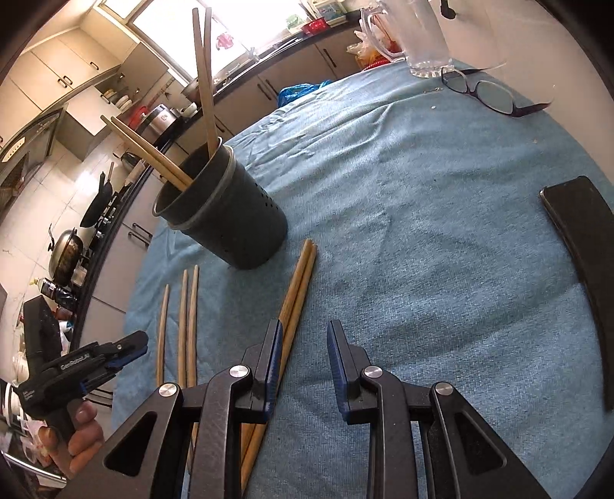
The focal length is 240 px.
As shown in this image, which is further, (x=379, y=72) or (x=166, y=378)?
(x=379, y=72)

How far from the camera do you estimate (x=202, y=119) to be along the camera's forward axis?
3.871ft

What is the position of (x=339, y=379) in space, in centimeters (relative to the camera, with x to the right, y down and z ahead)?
(1.3, 4.2, 8.0)

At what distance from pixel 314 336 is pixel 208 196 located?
0.394 feet

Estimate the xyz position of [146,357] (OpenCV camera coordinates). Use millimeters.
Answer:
(-213, 125, 253)

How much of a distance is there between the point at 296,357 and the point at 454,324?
0.338ft

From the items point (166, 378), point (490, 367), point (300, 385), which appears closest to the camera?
point (490, 367)

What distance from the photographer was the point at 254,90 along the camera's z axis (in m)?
1.056

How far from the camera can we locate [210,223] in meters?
0.163

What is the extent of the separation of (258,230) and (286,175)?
0.108m

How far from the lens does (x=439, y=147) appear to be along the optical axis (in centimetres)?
16.9

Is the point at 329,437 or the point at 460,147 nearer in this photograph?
the point at 329,437

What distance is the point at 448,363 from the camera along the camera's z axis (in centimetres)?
10.1

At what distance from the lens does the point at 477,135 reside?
15.1cm

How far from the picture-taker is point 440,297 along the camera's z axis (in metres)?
0.121

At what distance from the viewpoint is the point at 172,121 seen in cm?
121.7

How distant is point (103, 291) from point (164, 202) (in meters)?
0.917

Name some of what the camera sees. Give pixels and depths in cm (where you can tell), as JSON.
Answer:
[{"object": "black phone", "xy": [583, 250]}, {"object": "blue cloth", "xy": [422, 191], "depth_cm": 16.0}, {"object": "black perforated holder", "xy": [230, 214], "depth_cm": 16.8}, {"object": "glass mug", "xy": [422, 38]}]
